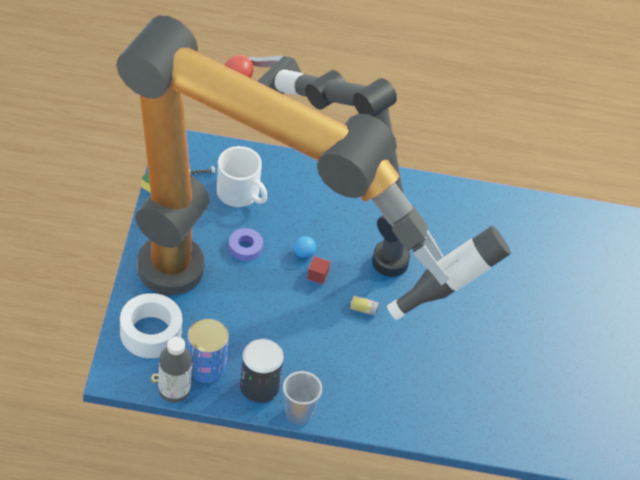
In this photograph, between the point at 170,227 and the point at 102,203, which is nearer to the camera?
the point at 170,227

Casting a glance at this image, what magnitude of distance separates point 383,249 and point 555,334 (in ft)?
1.223

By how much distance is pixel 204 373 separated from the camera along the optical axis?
3532 mm

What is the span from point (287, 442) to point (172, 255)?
1.040 meters

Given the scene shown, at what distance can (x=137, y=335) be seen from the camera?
355.6cm

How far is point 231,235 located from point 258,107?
578mm

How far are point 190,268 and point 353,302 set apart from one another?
322mm

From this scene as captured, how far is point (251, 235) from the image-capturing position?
376.1 centimetres

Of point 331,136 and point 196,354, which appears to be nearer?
point 331,136

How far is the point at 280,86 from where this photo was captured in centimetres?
371.1

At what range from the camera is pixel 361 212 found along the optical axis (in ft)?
12.613

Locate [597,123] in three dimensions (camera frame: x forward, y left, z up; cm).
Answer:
(524.8, -76.5, 32.1)

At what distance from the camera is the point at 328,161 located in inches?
126.54

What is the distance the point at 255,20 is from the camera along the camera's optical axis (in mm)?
5381

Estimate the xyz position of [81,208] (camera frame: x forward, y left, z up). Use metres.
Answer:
(4.915, 0.616, 0.081)

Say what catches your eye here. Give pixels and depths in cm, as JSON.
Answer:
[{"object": "bottle", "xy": [456, 271], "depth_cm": 326.0}]

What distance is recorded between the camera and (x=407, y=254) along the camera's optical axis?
12.283ft
